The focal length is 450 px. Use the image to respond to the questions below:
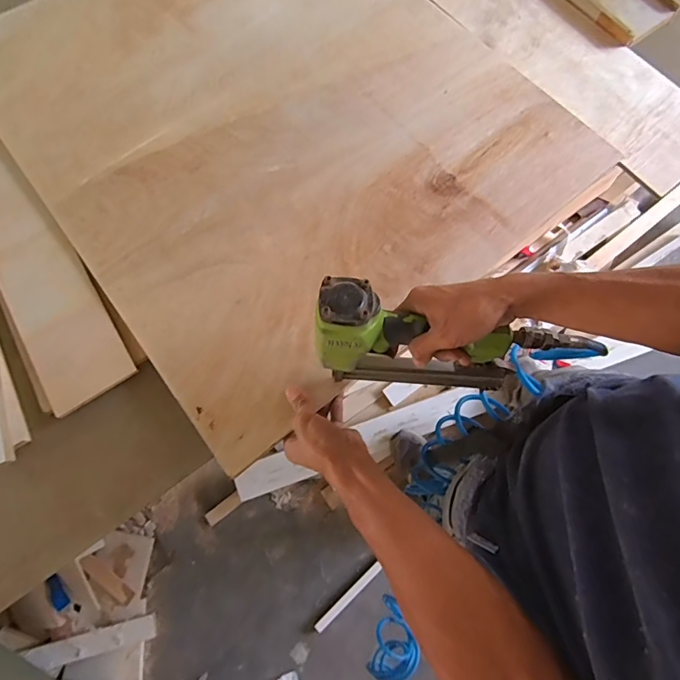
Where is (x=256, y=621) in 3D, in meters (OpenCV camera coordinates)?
(-0.214, 0.721, 1.244)

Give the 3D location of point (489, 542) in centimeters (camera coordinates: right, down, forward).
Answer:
(14.5, 19.3, 45.1)

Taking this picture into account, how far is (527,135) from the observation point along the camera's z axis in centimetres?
63.4

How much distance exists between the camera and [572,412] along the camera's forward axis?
44.2cm

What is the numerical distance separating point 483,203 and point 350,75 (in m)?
0.305

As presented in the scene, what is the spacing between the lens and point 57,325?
1.993 feet

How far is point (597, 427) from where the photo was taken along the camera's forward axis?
39.0 centimetres

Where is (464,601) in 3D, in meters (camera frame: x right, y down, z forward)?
(0.097, 0.200, 0.366)

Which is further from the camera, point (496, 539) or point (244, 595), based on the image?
point (244, 595)

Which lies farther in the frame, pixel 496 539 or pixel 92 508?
pixel 92 508

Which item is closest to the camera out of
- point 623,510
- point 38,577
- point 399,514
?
point 623,510

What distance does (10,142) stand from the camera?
25.94 inches

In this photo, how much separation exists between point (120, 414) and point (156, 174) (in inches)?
13.45

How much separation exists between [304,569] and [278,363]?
2.954 feet

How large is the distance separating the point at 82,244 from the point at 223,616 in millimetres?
1064

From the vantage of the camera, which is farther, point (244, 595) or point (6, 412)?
point (244, 595)

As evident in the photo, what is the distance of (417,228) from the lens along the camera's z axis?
61.3 centimetres

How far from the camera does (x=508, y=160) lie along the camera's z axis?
62.4 cm

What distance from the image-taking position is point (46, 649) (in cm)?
114.7

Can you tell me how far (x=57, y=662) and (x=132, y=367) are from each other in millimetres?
994

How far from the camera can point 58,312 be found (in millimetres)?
608

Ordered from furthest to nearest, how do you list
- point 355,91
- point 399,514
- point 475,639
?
point 355,91 → point 399,514 → point 475,639

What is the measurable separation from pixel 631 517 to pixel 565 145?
538mm
